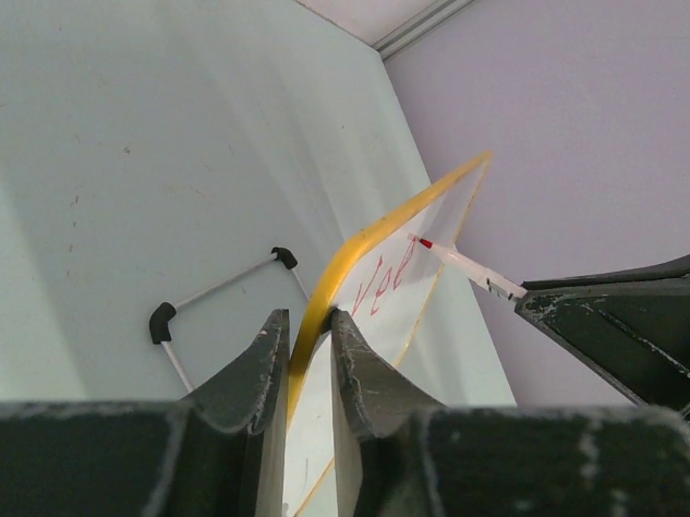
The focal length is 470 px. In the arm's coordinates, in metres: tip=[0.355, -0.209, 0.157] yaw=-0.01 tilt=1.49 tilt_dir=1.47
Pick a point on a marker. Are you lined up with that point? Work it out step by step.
Marker: pixel (486, 278)
Going straight down, the gripper lands at: (78, 412)
Gap right in the picture ~ 0.107 m
Gap up in the picture ~ 0.056 m
Picture right, in the arm's axes = (cos(yaw), sin(yaw)) = (cos(-0.01), sin(-0.01)) = (1.000, -0.010)
Picture up, in the arm's axes = (-sin(yaw), cos(yaw)) = (0.010, 1.000)
Move = gap right * picture right + gap up * picture up = 0.107 * (1.000, -0.010) + 0.056 * (0.010, 1.000) = (0.108, 0.055) m
Goal = tip + move = (0.355, -0.209) + (0.108, 0.055) = (0.463, -0.154) m
Distance to move = sqrt(0.108**2 + 0.055**2) = 0.121 m
Lined up (within 0.02 m)? 0.121 >= 0.02, so no
